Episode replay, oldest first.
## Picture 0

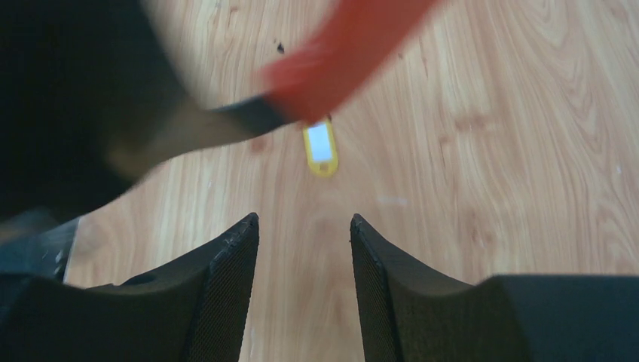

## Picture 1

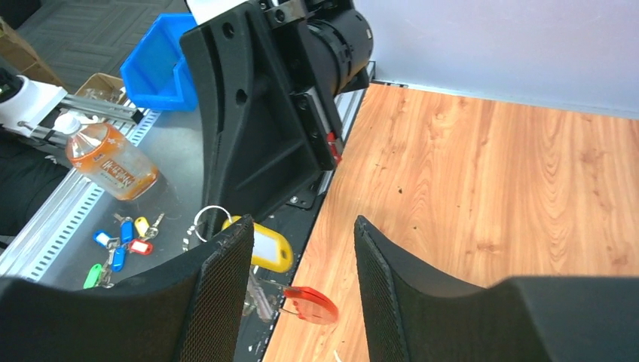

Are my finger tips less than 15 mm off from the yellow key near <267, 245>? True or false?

false

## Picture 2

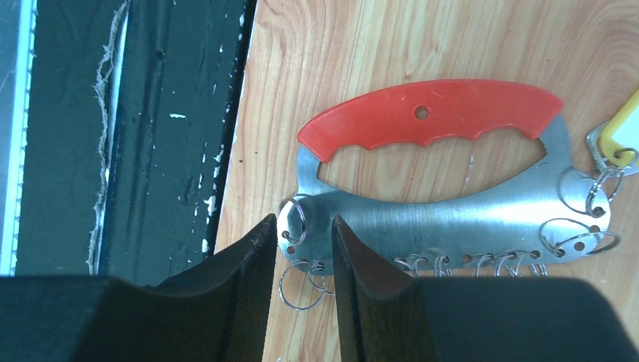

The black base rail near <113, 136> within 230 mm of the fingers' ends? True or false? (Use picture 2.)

true

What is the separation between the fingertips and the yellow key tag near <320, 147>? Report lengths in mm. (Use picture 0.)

100 mm

